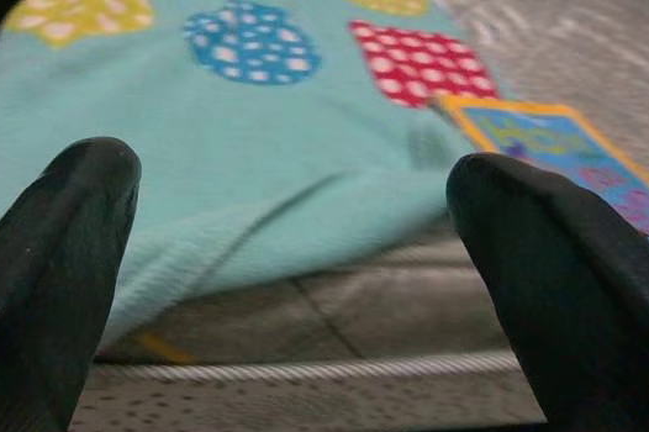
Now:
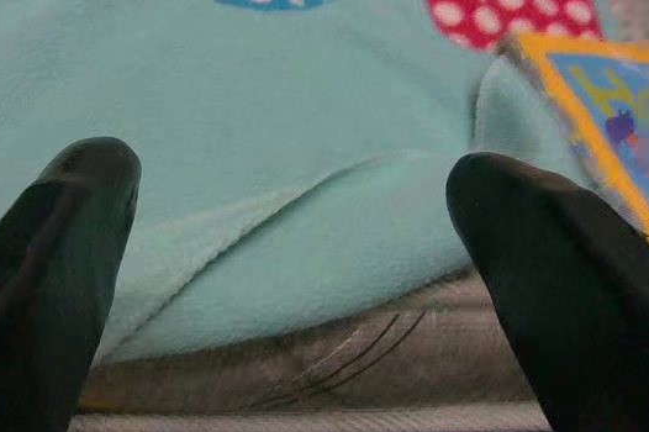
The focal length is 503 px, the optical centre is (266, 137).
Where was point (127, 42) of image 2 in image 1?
[174, 106]
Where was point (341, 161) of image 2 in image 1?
[328, 173]
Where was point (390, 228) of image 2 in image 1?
[366, 206]
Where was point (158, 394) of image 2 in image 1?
[219, 333]
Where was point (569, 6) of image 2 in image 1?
[474, 79]
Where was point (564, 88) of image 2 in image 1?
[474, 129]
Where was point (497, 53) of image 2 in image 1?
[427, 109]
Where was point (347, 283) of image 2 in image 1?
[343, 237]
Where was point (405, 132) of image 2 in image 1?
[368, 157]
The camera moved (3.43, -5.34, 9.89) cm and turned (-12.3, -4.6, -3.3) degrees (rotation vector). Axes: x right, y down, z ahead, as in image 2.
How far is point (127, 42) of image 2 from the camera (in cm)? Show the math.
Same point in image 1: (174, 106)
Lens distortion: small
Corrected for the turn = (174, 106) rotated by (12.3, 4.6, 3.3) degrees = (218, -9)
Parallax in x = 218 - 127 = 91 px
Pixels from centre = 218 - 266 = -48 px
Depth = (focal length * move right - pixels from centre * move ahead) / parallax = (503 * 3.43 - (-48) * 9.89) / 91 = (1725.29 - (-474.72)) / 91 = 2200.01 / 91 = 24.2 cm
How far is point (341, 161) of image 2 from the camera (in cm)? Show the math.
Same point in image 1: (328, 173)
Lens distortion: small
Corrected for the turn = (328, 173) rotated by (12.3, 4.6, 3.3) degrees = (371, 69)
Parallax in y = 69 - 161 = -92 px
Pixels from centre = 69 - 137 = -68 px
Depth = (focal length * move down - pixels from centre * move ahead) / parallax = (503 * (-5.34) - (-68) * 9.89) / (-92) = (-2686.02 - (-672.52)) / (-92) = -2013.5 / (-92) = 21.9 cm
